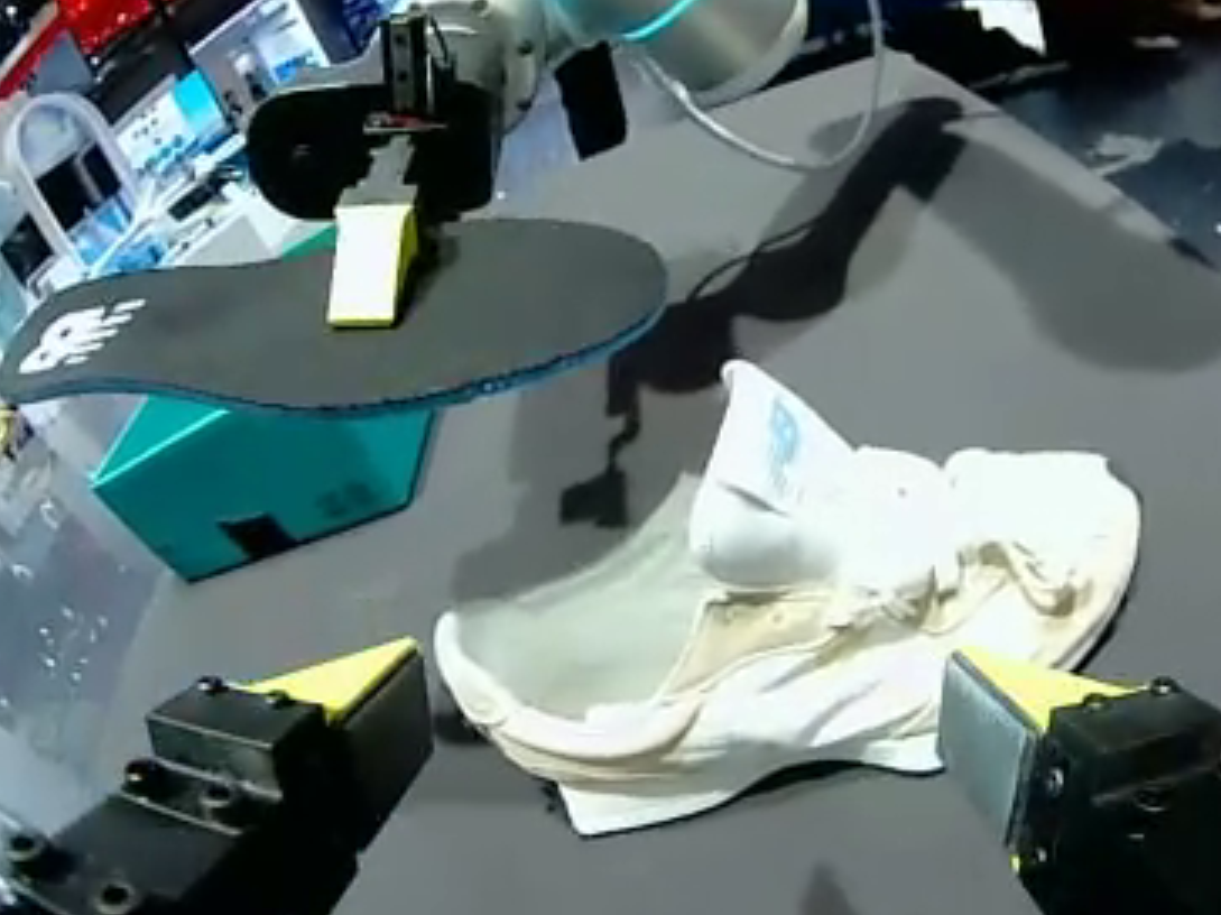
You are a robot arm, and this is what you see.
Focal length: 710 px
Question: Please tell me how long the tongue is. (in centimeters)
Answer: 6.0 centimeters

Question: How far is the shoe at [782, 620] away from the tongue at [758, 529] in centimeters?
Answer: 4.0 centimeters

